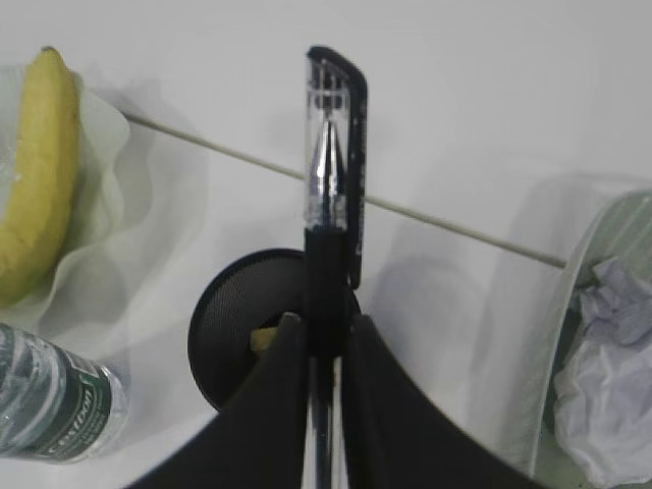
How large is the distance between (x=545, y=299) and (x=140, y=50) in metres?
0.407

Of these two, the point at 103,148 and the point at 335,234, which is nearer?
the point at 335,234

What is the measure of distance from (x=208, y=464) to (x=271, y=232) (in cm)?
31.3

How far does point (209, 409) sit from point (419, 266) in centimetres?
16.8

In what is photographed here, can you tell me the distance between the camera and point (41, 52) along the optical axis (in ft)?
1.224

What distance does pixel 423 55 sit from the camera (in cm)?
43.4

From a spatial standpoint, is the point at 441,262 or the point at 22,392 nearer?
the point at 22,392

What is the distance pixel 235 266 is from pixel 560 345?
196 millimetres

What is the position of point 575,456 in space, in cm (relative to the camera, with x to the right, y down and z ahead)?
(13.0, 12.1, 26.4)

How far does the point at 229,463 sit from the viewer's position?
0.210ft

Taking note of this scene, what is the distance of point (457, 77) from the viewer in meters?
0.420

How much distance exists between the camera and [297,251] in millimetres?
253

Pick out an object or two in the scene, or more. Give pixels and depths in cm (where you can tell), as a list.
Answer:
- pale yellow eraser (263, 339)
- black mesh pen holder (236, 326)
- waste paper (603, 378): 25.4 cm
- banana (40, 164): 36.5 cm

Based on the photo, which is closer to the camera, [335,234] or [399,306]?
[335,234]

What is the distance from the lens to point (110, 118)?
373 millimetres

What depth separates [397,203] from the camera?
375 mm

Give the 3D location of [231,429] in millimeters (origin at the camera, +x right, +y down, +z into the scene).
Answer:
(-14, 30, 73)

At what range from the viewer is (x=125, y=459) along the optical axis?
0.314m
